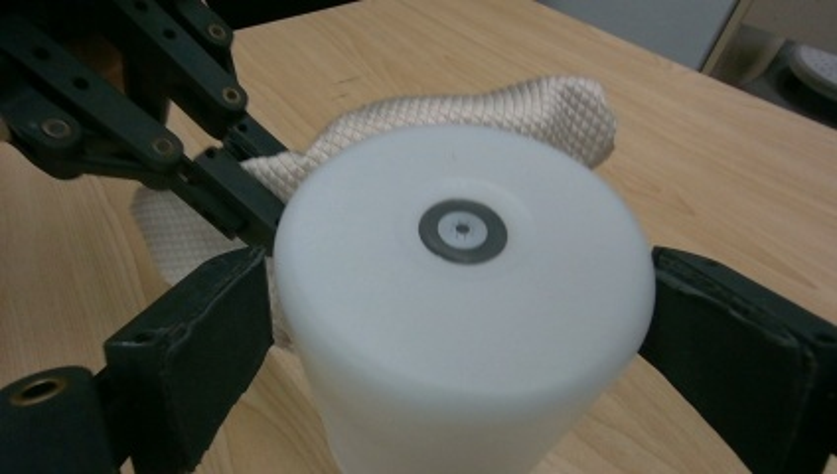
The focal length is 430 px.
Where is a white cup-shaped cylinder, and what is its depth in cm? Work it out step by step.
Pixel: (466, 271)
Endpoints: (281, 300), (652, 300)
Apparent span = 652 − 281 = 371 px
Actual span ≈ 5.7 cm
Distance from the camera = focal length × actual span / apparent span = 430 × 5.7 / 371 = 6.6 cm
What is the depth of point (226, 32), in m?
0.133
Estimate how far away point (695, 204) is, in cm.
27.6
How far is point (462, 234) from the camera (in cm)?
6.9
